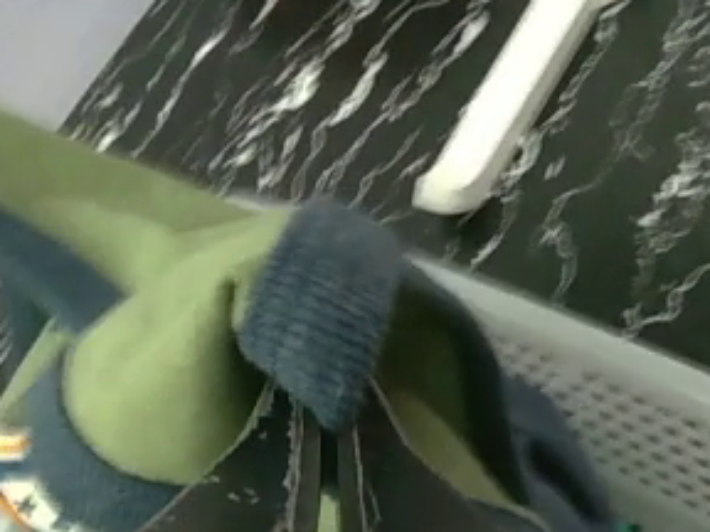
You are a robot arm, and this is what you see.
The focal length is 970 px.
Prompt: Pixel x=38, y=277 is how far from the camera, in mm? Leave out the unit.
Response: 224

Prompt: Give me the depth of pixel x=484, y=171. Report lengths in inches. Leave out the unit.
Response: 21

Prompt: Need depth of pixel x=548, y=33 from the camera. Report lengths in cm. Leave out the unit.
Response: 56

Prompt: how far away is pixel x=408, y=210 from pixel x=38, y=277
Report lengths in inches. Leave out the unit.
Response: 14

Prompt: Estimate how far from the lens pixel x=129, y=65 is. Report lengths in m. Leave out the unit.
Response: 0.81

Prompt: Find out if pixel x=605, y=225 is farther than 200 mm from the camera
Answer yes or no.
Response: Yes

